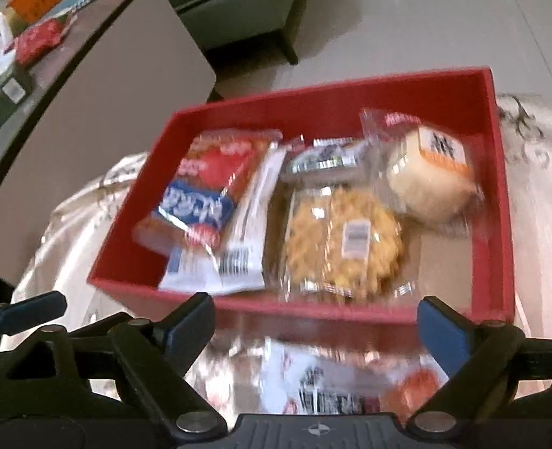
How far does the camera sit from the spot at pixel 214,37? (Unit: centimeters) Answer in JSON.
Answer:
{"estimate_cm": 86.6}
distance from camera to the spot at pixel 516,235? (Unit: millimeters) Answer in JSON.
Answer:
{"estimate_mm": 236}
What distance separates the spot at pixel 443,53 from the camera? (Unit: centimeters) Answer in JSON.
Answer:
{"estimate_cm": 76.6}
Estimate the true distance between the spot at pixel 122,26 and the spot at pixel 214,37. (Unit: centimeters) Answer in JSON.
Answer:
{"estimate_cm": 32.7}
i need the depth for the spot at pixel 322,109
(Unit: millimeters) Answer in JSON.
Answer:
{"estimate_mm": 313}
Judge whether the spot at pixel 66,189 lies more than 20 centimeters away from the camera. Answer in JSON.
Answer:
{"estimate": true}
